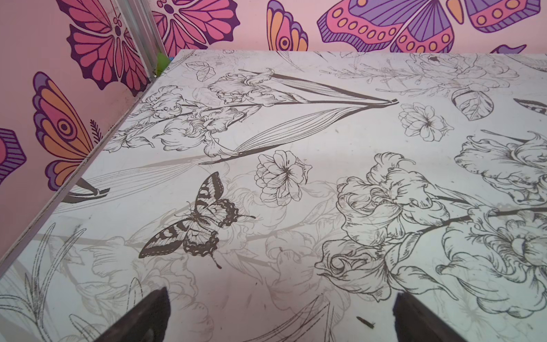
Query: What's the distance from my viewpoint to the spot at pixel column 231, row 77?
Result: Somewhere near 35cm.
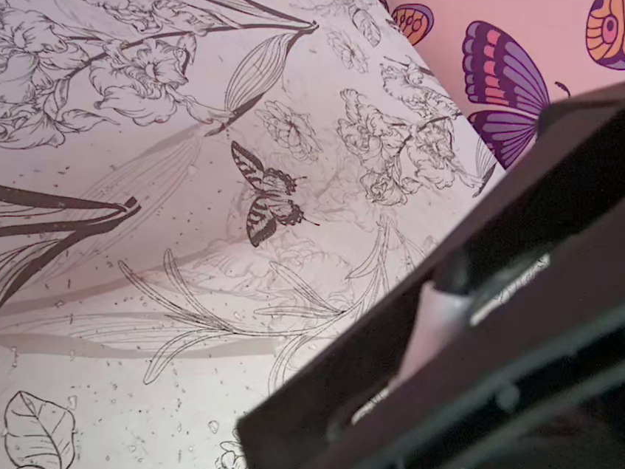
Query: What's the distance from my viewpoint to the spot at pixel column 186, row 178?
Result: Somewhere near 36cm.
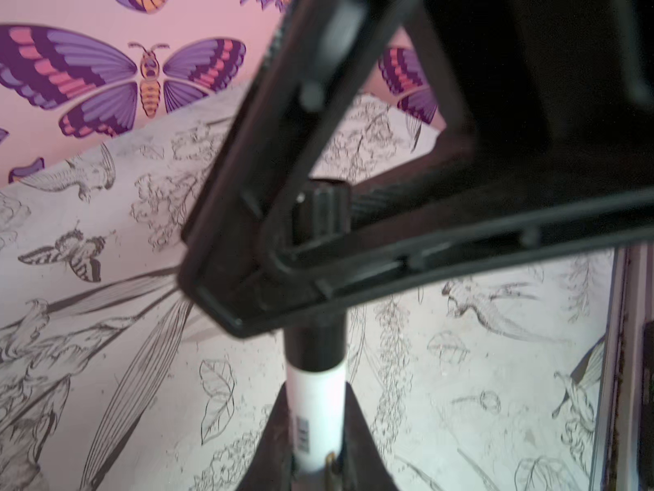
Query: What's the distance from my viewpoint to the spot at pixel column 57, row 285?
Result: Somewhere near 29cm.
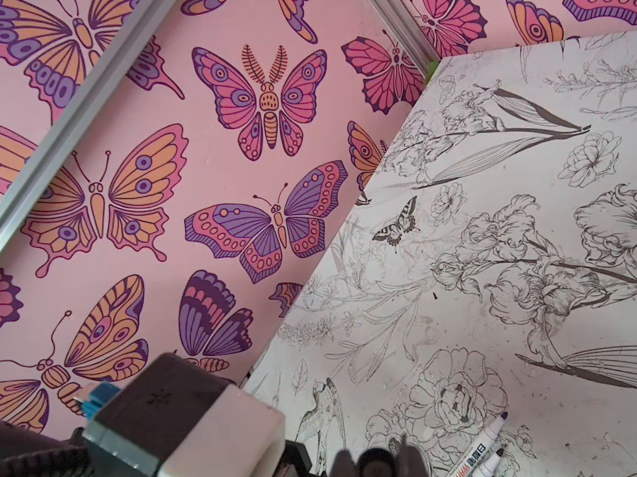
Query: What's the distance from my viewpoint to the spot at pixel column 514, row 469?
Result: Somewhere near 30cm.
